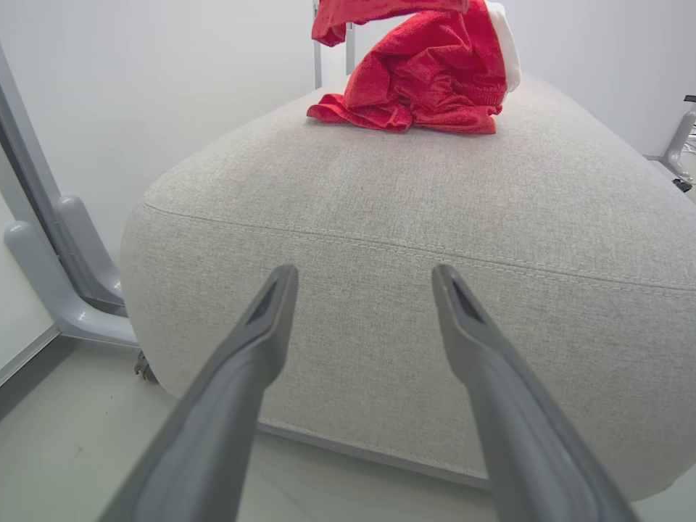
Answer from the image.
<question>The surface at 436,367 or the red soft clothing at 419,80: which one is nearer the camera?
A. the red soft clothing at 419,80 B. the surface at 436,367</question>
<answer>B</answer>
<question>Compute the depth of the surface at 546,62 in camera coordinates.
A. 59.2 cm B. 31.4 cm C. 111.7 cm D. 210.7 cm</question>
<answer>C</answer>
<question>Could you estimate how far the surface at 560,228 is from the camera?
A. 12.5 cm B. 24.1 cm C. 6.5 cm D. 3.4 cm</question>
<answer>B</answer>
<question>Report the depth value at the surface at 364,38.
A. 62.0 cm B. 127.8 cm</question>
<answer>B</answer>
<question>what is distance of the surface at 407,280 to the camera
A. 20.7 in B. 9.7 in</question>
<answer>B</answer>
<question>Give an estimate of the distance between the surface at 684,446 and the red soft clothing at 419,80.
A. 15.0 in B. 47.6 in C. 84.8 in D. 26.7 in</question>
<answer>A</answer>
